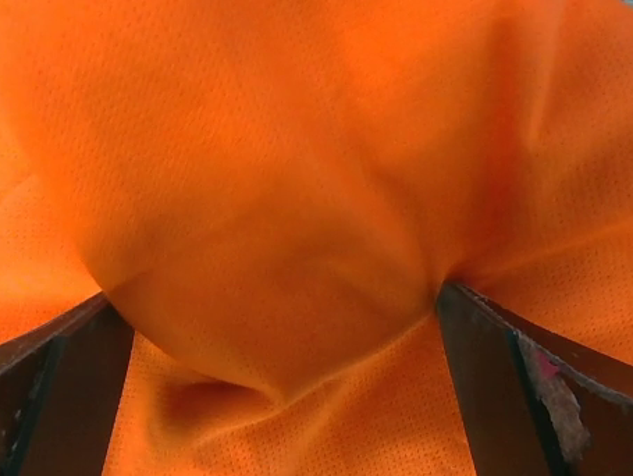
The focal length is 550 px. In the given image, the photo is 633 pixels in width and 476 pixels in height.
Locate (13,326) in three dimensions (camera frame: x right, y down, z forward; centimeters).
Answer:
(-8.1, 2.4, 14.2)

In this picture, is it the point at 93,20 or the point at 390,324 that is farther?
the point at 390,324

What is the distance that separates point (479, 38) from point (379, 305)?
65mm

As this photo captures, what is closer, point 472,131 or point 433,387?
point 472,131

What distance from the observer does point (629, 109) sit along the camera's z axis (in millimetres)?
119

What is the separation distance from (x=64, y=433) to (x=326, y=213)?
69 mm

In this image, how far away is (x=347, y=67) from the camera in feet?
0.386

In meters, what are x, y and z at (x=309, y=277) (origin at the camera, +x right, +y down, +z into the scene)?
(-0.002, 0.009, 0.128)

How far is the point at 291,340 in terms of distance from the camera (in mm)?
130

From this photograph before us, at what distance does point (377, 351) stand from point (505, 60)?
7.4cm

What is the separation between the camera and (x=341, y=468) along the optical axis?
5.75 inches

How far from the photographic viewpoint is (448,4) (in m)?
0.113

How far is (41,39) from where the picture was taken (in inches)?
4.01

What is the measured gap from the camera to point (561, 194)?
0.126 m

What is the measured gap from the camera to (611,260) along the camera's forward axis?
0.132 meters

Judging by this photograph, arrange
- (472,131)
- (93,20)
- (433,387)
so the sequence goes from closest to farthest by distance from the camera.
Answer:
(93,20), (472,131), (433,387)

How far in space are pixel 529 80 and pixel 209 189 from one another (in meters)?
0.073

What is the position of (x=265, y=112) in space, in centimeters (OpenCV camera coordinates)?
(-1.1, -2.7, 11.5)

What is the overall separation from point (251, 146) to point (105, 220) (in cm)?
3.5

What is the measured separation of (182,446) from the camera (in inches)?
5.48

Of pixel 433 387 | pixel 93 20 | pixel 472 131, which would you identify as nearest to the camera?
pixel 93 20

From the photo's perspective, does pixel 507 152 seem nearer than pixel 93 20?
No

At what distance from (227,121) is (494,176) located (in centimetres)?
6.3
